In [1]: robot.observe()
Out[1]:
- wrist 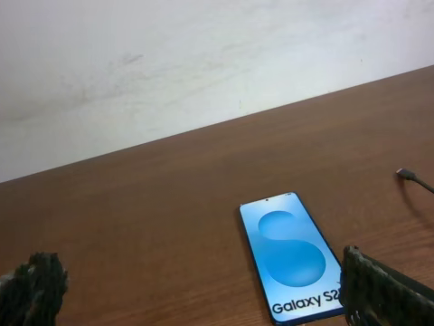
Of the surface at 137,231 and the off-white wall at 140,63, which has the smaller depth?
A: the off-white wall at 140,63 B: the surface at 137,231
B: the surface at 137,231
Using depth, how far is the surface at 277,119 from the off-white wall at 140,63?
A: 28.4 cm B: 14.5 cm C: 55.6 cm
A: 28.4 cm
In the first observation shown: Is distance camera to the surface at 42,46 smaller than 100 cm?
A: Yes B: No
A: Yes
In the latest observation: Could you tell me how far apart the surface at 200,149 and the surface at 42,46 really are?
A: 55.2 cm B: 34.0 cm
B: 34.0 cm
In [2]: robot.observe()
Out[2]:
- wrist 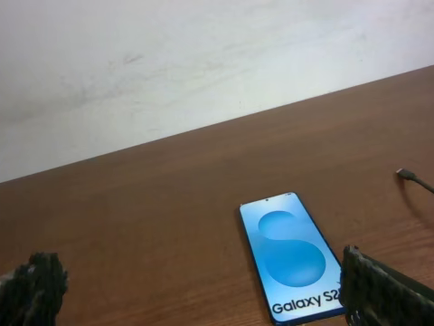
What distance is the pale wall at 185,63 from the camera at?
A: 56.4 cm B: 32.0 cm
A: 56.4 cm
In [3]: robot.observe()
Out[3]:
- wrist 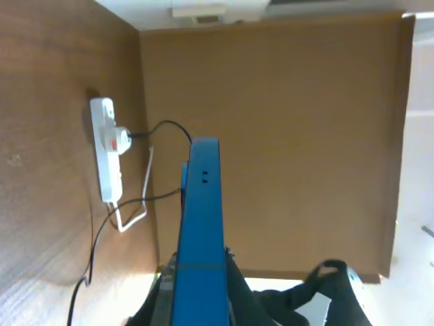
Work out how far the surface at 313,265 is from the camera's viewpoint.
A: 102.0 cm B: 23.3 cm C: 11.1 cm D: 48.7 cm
A: 102.0 cm
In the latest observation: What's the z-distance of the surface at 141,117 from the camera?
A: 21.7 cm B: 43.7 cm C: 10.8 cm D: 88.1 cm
D: 88.1 cm
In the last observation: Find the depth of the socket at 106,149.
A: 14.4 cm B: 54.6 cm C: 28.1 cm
B: 54.6 cm
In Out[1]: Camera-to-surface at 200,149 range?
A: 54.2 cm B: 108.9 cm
A: 54.2 cm
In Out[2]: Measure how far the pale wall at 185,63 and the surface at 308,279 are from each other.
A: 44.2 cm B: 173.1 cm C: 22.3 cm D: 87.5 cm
A: 44.2 cm
